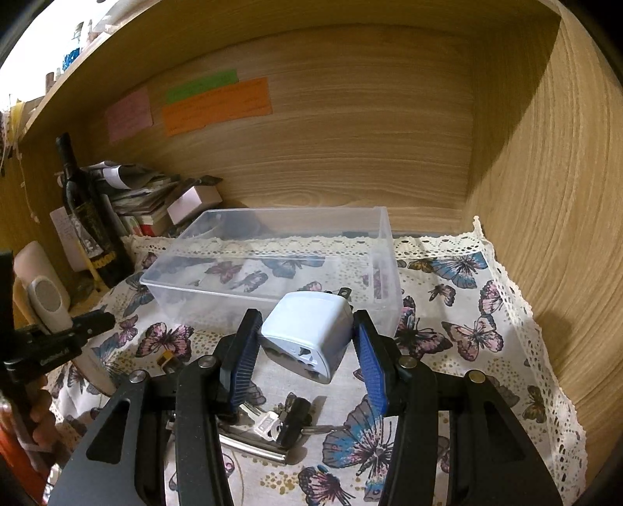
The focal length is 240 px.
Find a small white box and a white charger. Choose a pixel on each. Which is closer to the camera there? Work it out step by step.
Small white box: pixel (197, 199), depth ≈ 34.2 cm
White charger: pixel (306, 332), depth ≈ 9.3 cm
Depths: 9.3 < 34.2
Answer: white charger
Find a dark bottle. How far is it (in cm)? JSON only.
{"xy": [104, 250], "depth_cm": 29.7}
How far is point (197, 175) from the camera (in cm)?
39.4
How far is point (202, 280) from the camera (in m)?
0.319
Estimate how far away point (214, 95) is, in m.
0.303
